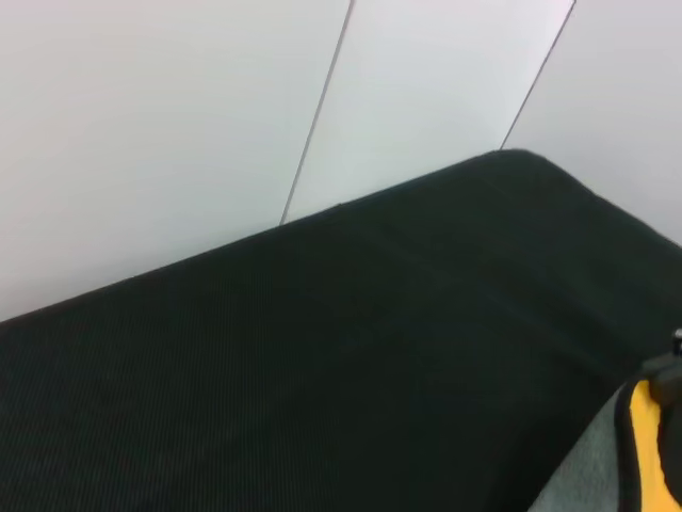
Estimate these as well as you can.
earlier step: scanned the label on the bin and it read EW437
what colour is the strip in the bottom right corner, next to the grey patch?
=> yellow-orange
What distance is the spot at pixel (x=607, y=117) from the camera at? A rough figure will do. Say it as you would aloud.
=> sixty-six centimetres
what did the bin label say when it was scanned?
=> the bin label read EW437.
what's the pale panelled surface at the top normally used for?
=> it looks like a wall, which is normally used to enclose or divide a space.
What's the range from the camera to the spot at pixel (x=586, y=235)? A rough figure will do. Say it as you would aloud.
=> sixty-one centimetres
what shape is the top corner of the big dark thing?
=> it's a rounded corner.
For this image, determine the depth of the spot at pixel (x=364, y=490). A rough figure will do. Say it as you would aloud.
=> thirty centimetres
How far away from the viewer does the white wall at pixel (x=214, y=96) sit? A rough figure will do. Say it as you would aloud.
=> thirty-four centimetres
